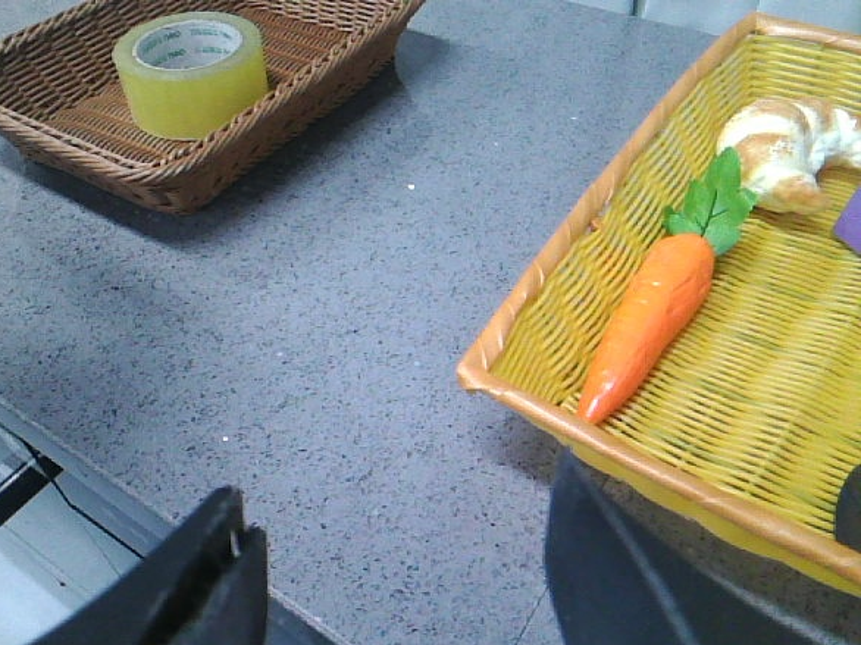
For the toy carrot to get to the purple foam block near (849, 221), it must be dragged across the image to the right.
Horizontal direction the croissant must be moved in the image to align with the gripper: left.
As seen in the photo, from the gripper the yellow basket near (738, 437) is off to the right.
